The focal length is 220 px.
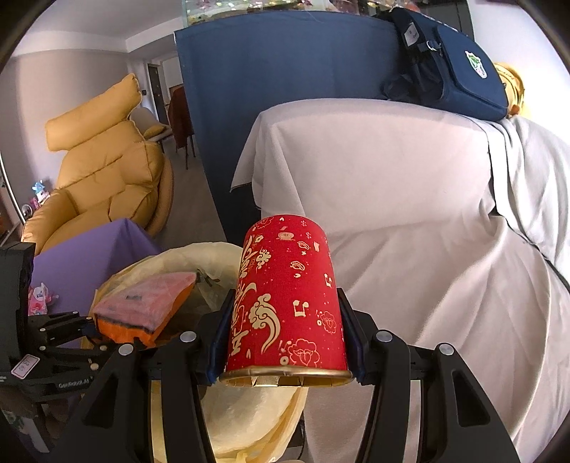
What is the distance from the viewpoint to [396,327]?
22.5 centimetres

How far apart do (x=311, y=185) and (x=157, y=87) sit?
5.423 metres

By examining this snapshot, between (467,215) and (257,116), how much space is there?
1.773 ft

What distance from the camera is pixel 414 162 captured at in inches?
12.16

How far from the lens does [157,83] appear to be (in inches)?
133.21

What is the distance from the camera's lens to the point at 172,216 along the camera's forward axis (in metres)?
1.407

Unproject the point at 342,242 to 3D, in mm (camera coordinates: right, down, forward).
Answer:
(94, 3, 358)

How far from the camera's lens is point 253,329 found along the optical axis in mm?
70

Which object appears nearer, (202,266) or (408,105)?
(202,266)

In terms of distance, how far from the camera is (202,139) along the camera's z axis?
0.474 m

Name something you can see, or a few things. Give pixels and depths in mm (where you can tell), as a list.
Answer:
- navy bag (452,64)
- yellow armchair (107,171): 768 mm

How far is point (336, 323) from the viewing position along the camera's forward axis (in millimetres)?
79

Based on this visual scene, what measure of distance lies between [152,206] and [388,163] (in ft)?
2.135

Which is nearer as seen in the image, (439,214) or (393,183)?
(393,183)

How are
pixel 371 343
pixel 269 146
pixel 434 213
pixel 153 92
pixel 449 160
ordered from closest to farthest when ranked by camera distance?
1. pixel 371 343
2. pixel 269 146
3. pixel 449 160
4. pixel 434 213
5. pixel 153 92

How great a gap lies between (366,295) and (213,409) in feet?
0.743

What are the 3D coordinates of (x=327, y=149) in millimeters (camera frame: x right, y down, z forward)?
(57, -125, 282)

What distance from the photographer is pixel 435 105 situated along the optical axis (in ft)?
1.049
